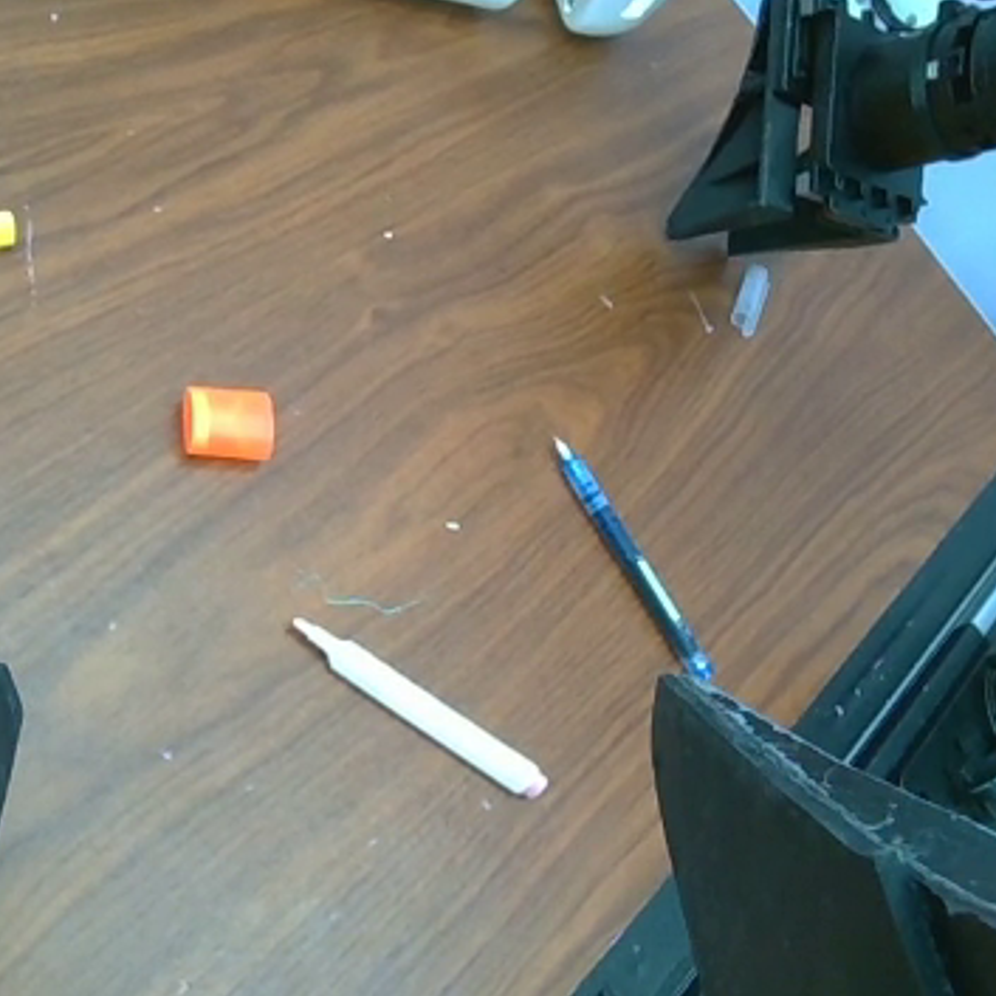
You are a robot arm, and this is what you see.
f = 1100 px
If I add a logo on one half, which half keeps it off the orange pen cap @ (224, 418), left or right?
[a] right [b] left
a
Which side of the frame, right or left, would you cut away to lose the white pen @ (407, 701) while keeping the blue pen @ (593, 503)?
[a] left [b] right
a
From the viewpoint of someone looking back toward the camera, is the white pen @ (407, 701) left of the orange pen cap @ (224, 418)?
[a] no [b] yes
b
